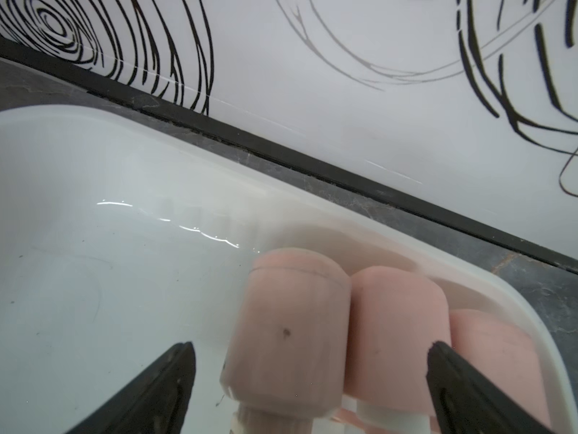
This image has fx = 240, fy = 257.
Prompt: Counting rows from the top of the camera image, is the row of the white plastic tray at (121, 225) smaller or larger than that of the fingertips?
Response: smaller

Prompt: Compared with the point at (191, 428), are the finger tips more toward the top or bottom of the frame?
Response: top

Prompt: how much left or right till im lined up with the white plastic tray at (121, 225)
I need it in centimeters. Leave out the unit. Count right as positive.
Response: -14

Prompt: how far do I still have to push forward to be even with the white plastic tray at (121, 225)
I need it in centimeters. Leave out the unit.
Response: 9

